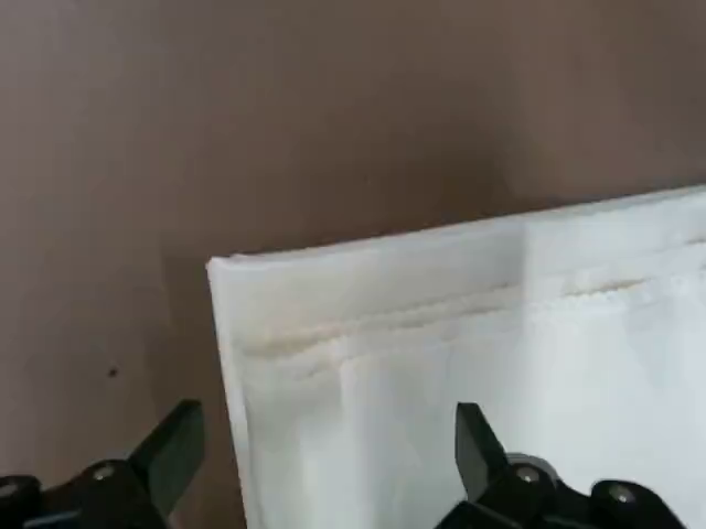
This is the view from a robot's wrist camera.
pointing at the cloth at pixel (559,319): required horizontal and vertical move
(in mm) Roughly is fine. right: 112, then up: 18
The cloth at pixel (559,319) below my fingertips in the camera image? no
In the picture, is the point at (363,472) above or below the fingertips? below
